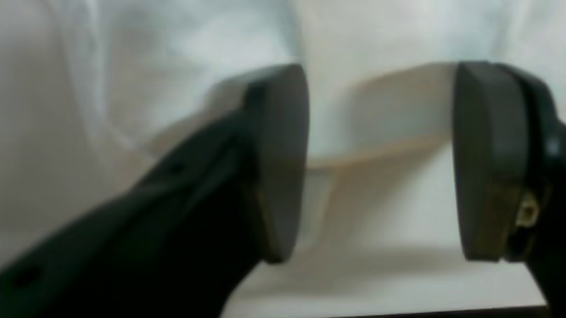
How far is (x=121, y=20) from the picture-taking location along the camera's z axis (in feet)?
0.48

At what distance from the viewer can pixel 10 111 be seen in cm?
24.2

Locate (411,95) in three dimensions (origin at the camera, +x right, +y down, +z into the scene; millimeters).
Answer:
(39, -19, 134)

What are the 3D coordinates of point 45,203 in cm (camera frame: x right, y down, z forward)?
(-11.8, 2.2, 27.4)

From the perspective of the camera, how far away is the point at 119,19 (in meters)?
0.15

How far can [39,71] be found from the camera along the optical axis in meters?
0.22

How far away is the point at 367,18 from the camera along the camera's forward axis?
12.4 cm

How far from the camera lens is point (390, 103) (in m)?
0.14

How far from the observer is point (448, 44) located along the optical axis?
121 mm

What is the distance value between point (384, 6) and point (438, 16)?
0.049 ft

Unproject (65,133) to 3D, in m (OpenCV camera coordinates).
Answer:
(-0.096, -0.013, 0.239)

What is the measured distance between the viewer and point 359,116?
0.470 ft

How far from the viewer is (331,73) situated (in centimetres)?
13.8
